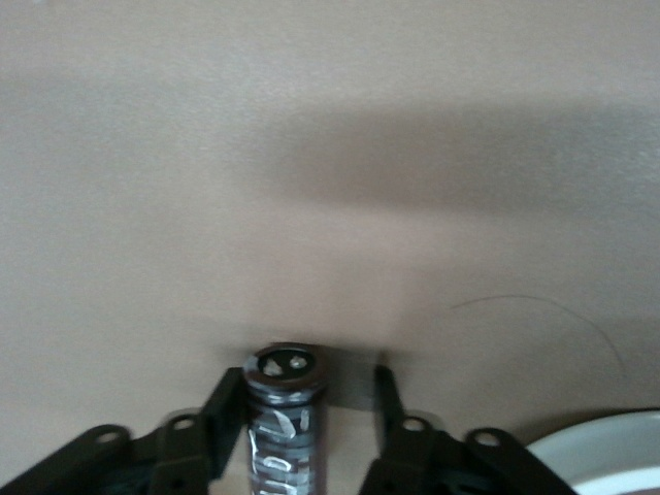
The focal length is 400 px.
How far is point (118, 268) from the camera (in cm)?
15.9
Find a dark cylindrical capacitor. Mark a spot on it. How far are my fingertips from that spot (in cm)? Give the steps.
Where the fingertips would meet: at (308, 403), depth: about 16.4 cm
Dark cylindrical capacitor: at (285, 373), depth: about 13.9 cm
Forward = object depth - fingertip depth = 13.9 - 16.4 = -2.5 cm
Right of the fingertips: about -0.6 cm
Down from the fingertips: about -2.0 cm
Distance = sqrt(forward^2 + right^2 + down^2) = sqrt((-2.5)^2 + (-0.6)^2 + (-2.0)^2) = 3.3 cm
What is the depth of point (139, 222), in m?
0.152
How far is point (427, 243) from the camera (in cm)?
13.9
